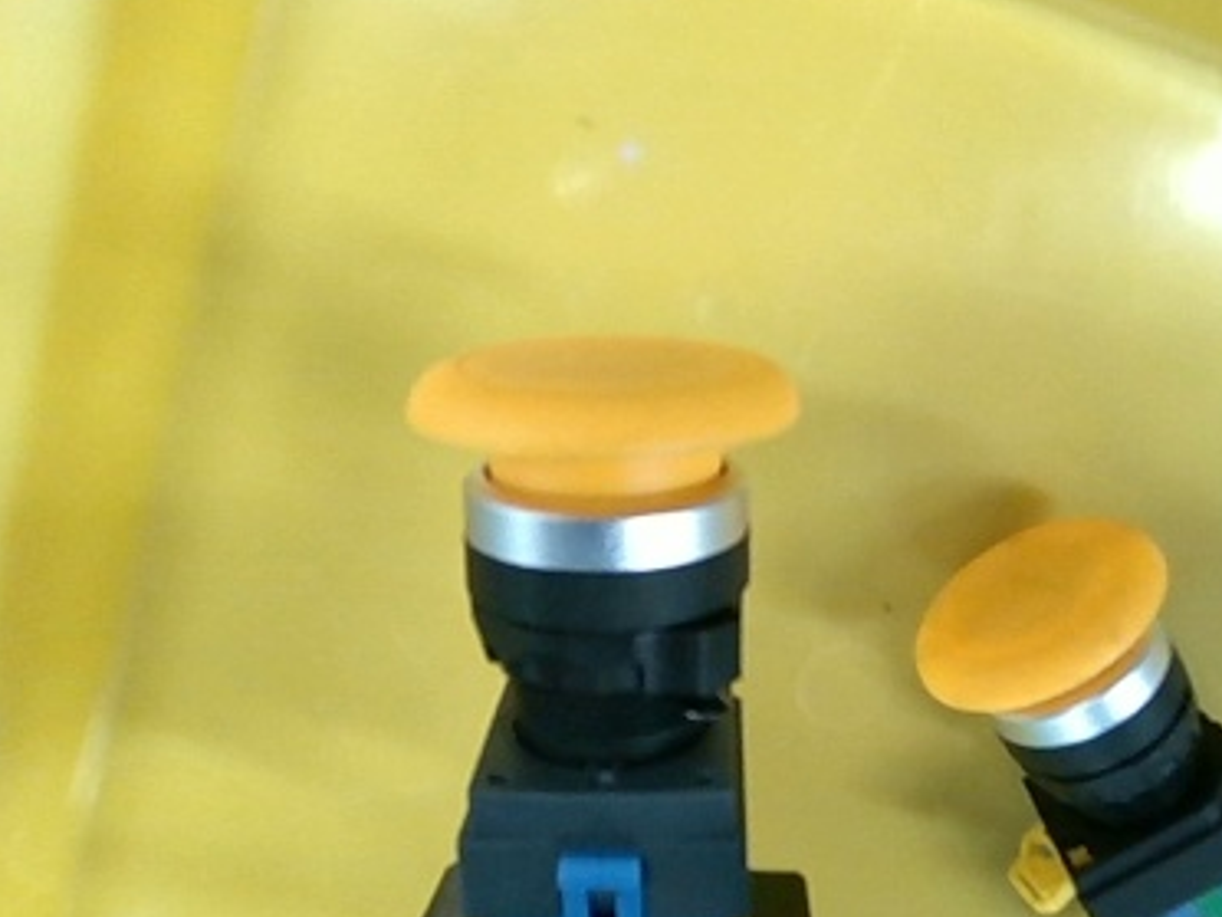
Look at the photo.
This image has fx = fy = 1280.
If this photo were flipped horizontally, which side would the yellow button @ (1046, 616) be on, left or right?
Left
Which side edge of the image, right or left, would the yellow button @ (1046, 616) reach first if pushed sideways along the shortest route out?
Right
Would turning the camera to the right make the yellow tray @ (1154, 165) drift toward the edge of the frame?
No
